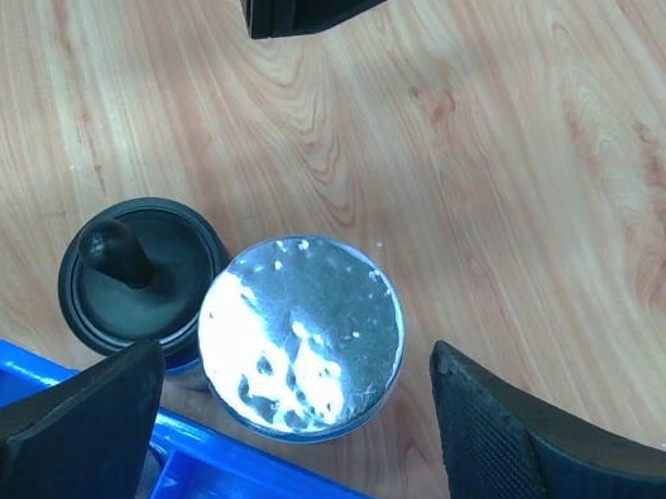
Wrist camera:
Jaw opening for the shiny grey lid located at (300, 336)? The shiny grey lid located at (300, 336): about 2.2 inches.
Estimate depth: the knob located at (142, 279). Its depth is about 7.2 inches.
